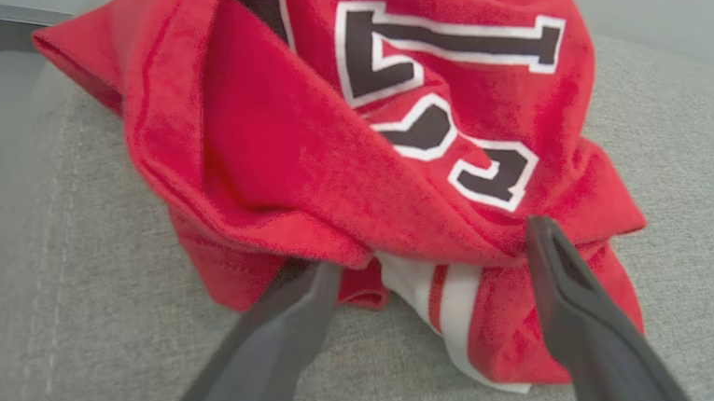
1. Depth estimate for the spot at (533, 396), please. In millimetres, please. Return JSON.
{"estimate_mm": 137}
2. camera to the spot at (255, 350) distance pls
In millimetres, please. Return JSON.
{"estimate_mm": 77}
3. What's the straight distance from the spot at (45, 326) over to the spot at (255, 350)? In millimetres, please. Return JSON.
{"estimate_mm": 104}
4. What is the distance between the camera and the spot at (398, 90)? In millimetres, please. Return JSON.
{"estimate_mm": 105}
